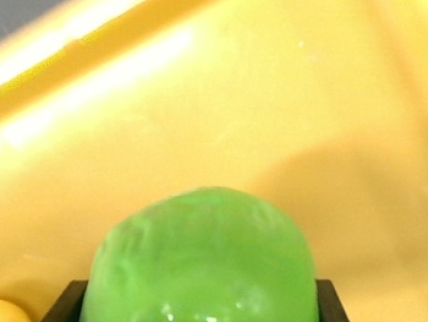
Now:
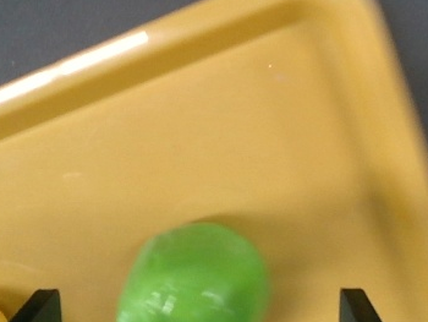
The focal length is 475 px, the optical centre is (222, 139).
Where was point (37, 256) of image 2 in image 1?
[55, 245]
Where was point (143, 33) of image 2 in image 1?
out of view
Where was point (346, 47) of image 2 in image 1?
out of view
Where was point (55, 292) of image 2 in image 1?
on the gripper
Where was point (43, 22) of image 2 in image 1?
out of view
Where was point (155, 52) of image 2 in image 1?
out of view
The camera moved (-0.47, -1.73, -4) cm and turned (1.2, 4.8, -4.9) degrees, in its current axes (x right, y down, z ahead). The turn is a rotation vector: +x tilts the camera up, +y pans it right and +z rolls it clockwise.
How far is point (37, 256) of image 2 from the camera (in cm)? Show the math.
Same point in image 1: (55, 245)
Lens distortion: small
With the camera's turn undone = (55, 245) rotated by (-1.2, -4.8, 4.9) degrees = (-1, 242)
Parallax in x = -1 - 37 = -38 px
Pixels from centre = -1 - 222 = -223 px
Depth = (focal length * move right - pixels from centre * move ahead) / parallax = (475 * (-0.47) - (-223) * (-4)) / (-38) = (-223.25 - 892) / (-38) = -1115.25 / (-38) = 29.3 cm
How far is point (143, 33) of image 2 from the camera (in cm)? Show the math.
Same point in image 1: out of view, so can't triangulate
Estimated depth ~ 24.6 cm
